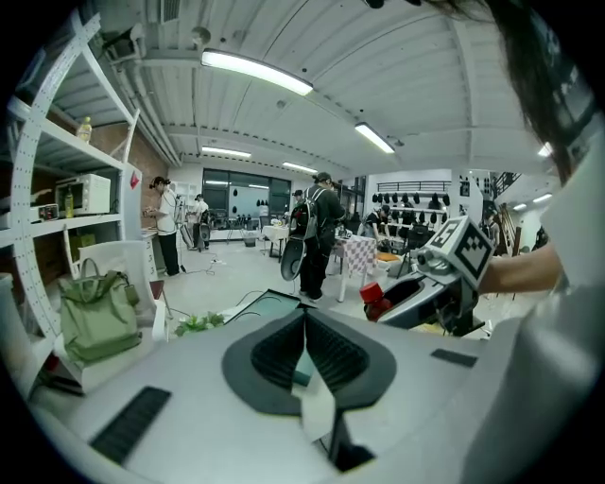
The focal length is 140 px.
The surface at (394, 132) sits 211.3 cm from the camera.
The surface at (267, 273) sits 238.9 cm from the camera.
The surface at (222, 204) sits 444.8 cm from the camera.
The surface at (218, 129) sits 237.2 cm from the camera.
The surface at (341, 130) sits 245.2 cm from the camera.
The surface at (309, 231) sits 136.9 cm from the camera.
